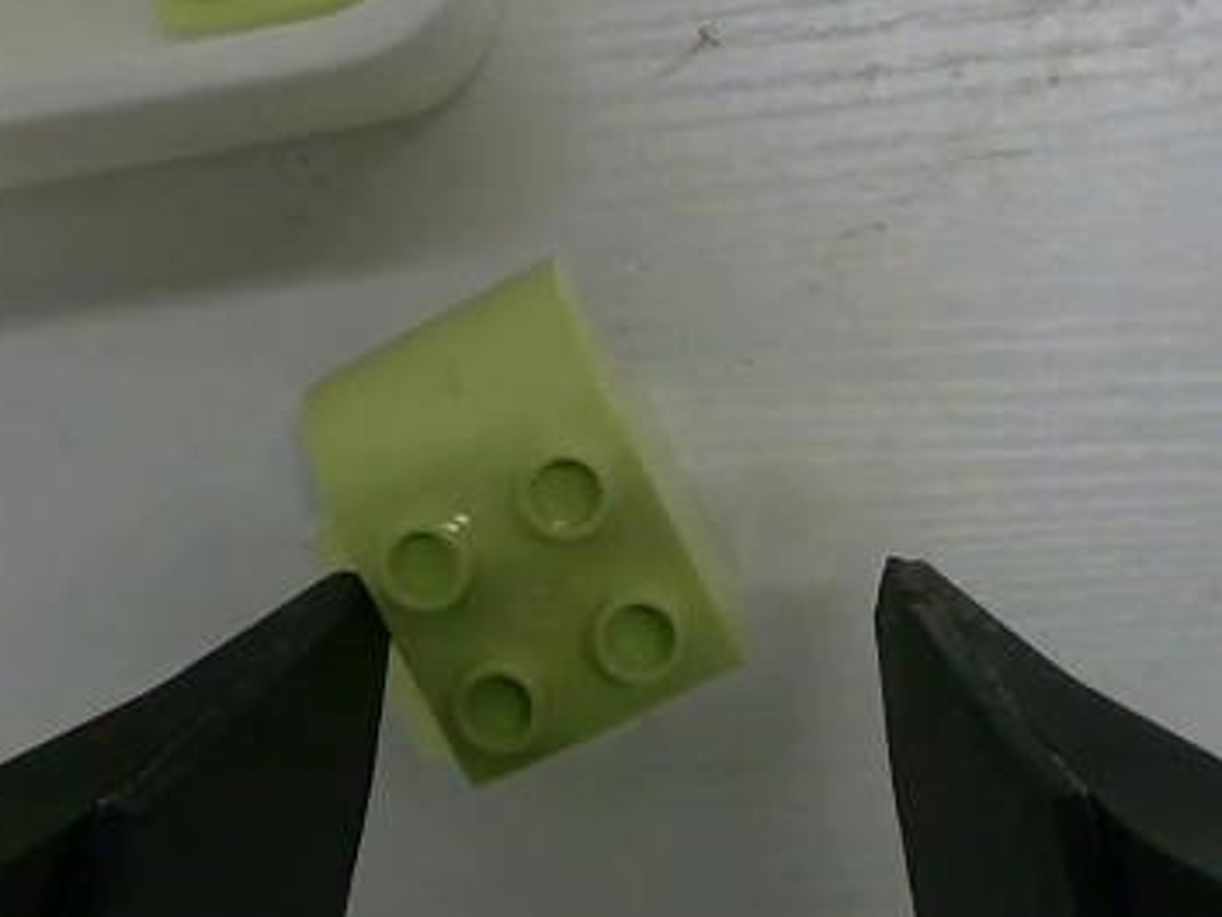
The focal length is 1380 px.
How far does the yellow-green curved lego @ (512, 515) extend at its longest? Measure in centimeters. about 4.6 cm
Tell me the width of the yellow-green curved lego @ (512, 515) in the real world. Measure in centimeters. about 3.1 cm
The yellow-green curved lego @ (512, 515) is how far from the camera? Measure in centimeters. about 13.7 cm
